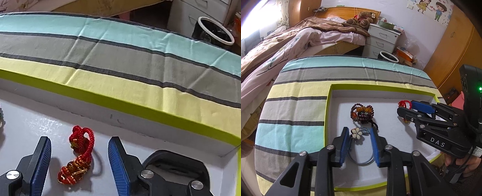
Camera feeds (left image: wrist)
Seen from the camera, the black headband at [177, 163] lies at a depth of 11.6 cm.
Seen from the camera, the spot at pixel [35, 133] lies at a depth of 13.0 cm.
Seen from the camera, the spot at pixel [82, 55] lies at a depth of 19.4 cm.
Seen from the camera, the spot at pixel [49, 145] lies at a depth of 10.6 cm.
